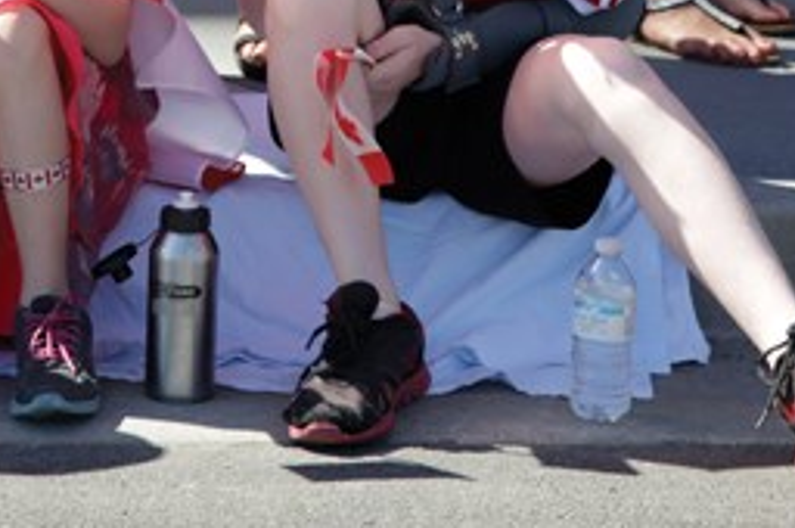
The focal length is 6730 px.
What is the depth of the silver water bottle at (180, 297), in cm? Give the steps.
Opposite edges: (184, 192), (179, 402)
Actual size ≈ 28.6 cm
Size in pixels = √((184 - 179)² + (402 - 192)²) = 210 px
Depth = focal length · actual size / size in pixels = 6730 · 28.6 / 210 = 916.6 cm
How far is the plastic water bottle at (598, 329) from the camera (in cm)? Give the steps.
Opposite edges: (606, 236), (600, 423)
Actual size ≈ 25.5 cm
Size in pixels = √((606 - 600)² + (423 - 236)²) = 187 px
Depth = focal length · actual size / size in pixels = 6730 · 25.5 / 187 = 917.7 cm
